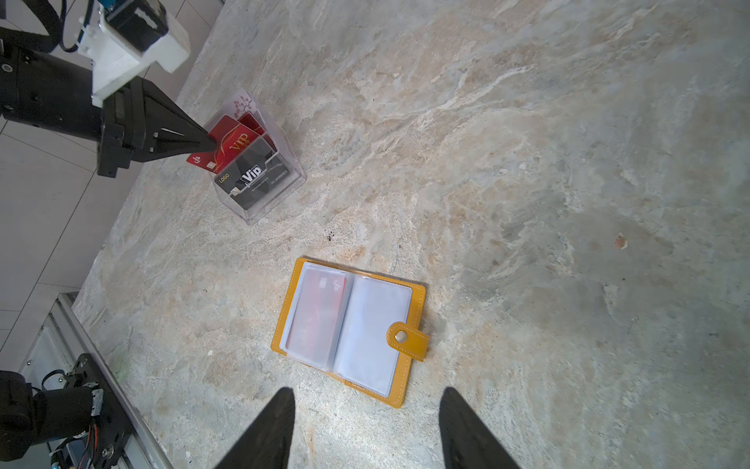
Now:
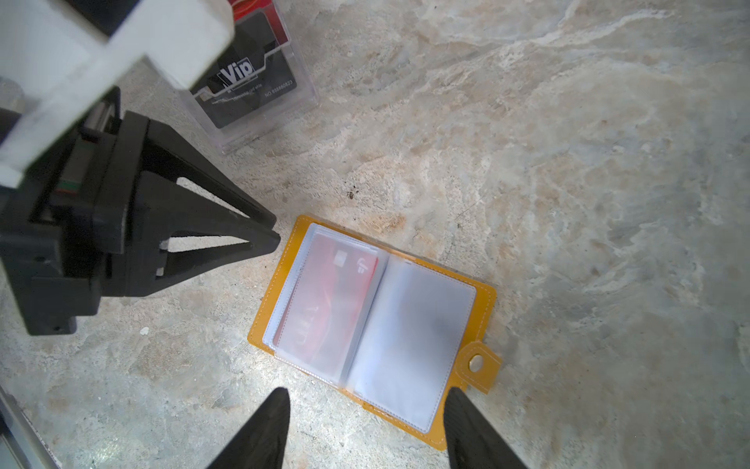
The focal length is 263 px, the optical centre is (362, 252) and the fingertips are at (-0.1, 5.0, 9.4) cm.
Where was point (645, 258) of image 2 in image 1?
[530, 247]
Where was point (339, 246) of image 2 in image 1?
[321, 275]
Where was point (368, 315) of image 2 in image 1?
[344, 319]
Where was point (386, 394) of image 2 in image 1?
[358, 372]
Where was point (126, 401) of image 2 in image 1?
[202, 402]
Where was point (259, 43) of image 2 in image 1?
[262, 155]
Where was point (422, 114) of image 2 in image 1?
[371, 174]
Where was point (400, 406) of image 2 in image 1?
[368, 380]
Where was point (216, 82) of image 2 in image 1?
[240, 183]
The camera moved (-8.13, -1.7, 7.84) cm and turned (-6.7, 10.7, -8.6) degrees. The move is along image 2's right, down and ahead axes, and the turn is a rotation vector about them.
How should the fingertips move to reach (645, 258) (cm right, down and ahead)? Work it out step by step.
In image 1: (530, 247)
Lens distortion: small
Corrected for the turn = (530, 247) rotated by (6.7, -10.7, 8.6) degrees = (469, 238)
Shift in x = 469 − 645 = -176 px
Pixels from centre = 469 − 362 = 107 px
Depth = (focal length × move right − pixels from centre × move ahead) ÷ shift = (263 × (-8.13) − 107 × 7.84) ÷ (-176) = (-2138.19 − 838.88) ÷ (-176) = -2977.07 ÷ (-176) = 16.9 cm
Right of the camera = (x − centre x) × depth ÷ focal length = (645 − 362) × 16.9 ÷ 263 = 18.2 cm
Down from the camera = (y − centre y) × depth ÷ focal length = (258 − 252) × 16.9 ÷ 263 = 0.4 cm
From the fingertips = (right, down, depth) − fingertips = (18.2, 0.4, 16.9) − (-0.1, 5.0, 9.4) = (18.3, -4.6, 7.5) cm
Would closing now pinch that exact spot? no
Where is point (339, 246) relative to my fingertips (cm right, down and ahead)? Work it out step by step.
In image 1: (321, 275)
Lens distortion: small
Corrected for the turn = (321, 275) rotated by (6.7, -10.7, 8.6) degrees = (268, 234)
Shift in x = 268 − 339 = -71 px
Pixels from centre = 268 − 362 = -94 px
Depth = (focal length × move right − pixels from centre × move ahead) ÷ shift = (263 × (-8.13) − (-94) × 7.84) ÷ (-71) = (-2138.19 − (-736.96)) ÷ (-71) = -1401.23 ÷ (-71) = 19.7 cm
Right of the camera = (x − centre x) × depth ÷ focal length = (339 − 362) × 19.7 ÷ 263 = -1.7 cm
Down from the camera = (y − centre y) × depth ÷ focal length = (246 − 252) × 19.7 ÷ 263 = -0.4 cm
From the fingertips = (right, down, depth) − fingertips = (-1.7, -0.4, 19.7) − (-0.1, 5.0, 9.4) = (-1.6, -5.4, 10.3) cm
Would closing now pinch that exact spot? no
